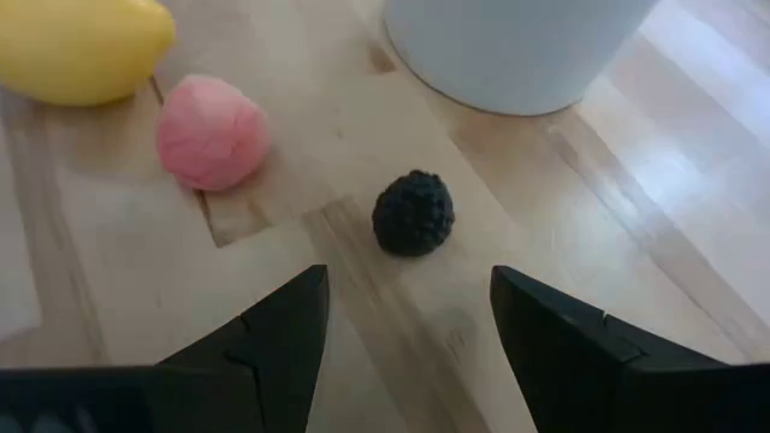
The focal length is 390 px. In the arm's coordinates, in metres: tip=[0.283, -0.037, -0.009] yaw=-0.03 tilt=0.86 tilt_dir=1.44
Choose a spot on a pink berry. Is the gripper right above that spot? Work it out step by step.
Pink berry: pixel (212, 132)
Spot straight below the gripper: (416, 289)
Gap right in the image: about -0.059 m
Gap up in the image: about 0.033 m
Image right, in the arm's axes = (cos(yaw), sin(yaw)) = (cos(-0.03), sin(-0.03)) = (1.000, -0.030)
Image up, in the arm's axes = (-sin(yaw), cos(yaw)) = (0.030, 1.000)
Move = gap right * image right + gap up * image up = -0.059 * (1.000, -0.030) + 0.033 * (0.030, 1.000) = (-0.058, 0.035) m
Goal = tip + move = (0.283, -0.037) + (-0.058, 0.035) = (0.225, -0.002) m
Length of the move = sqrt((-0.058)^2 + 0.035^2) = 0.068 m
Lined up (within 0.02 m)? 0.068 >= 0.02, so no
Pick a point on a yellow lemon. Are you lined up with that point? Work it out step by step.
Yellow lemon: pixel (78, 45)
Spot straight below the gripper: (416, 289)
Gap right in the image: about -0.097 m
Gap up in the image: about 0.055 m
Image right, in the arm's axes = (cos(yaw), sin(yaw)) = (cos(-0.03), sin(-0.03)) = (1.000, -0.030)
Image up, in the arm's axes = (-sin(yaw), cos(yaw)) = (0.030, 1.000)
Move = gap right * image right + gap up * image up = -0.097 * (1.000, -0.030) + 0.055 * (0.030, 1.000) = (-0.095, 0.058) m
Goal = tip + move = (0.283, -0.037) + (-0.095, 0.058) = (0.188, 0.021) m
Length of the move = sqrt((-0.095)^2 + 0.058^2) = 0.111 m
Lined up (within 0.02 m)? 0.111 >= 0.02, so no
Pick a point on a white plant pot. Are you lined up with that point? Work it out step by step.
White plant pot: pixel (517, 48)
Spot straight below the gripper: (416, 289)
Gap right in the image: about 0.032 m
Gap up in the image: about 0.074 m
Image right, in the arm's axes = (cos(yaw), sin(yaw)) = (cos(-0.03), sin(-0.03)) = (1.000, -0.030)
Image up, in the arm's axes = (-sin(yaw), cos(yaw)) = (0.030, 1.000)
Move = gap right * image right + gap up * image up = 0.032 * (1.000, -0.030) + 0.074 * (0.030, 1.000) = (0.034, 0.073) m
Goal = tip + move = (0.283, -0.037) + (0.034, 0.073) = (0.317, 0.036) m
Length of the move = sqrt(0.034^2 + 0.073^2) = 0.081 m
Lined up (within 0.02 m)? 0.081 >= 0.02, so no
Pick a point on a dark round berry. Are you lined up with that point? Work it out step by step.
Dark round berry: pixel (413, 213)
Spot straight below the gripper: (416, 289)
Gap right in the image: about -0.003 m
Gap up in the image: about 0.016 m
Image right, in the arm's axes = (cos(yaw), sin(yaw)) = (cos(-0.03), sin(-0.03)) = (1.000, -0.030)
Image up, in the arm's axes = (-sin(yaw), cos(yaw)) = (0.030, 1.000)
Move = gap right * image right + gap up * image up = -0.003 * (1.000, -0.030) + 0.016 * (0.030, 1.000) = (-0.003, 0.016) m
Goal = tip + move = (0.283, -0.037) + (-0.003, 0.016) = (0.280, -0.021) m
Length of the move = sqrt((-0.003)^2 + 0.016^2) = 0.016 m
Lined up (within 0.02 m)? 0.016 < 0.02, so yes
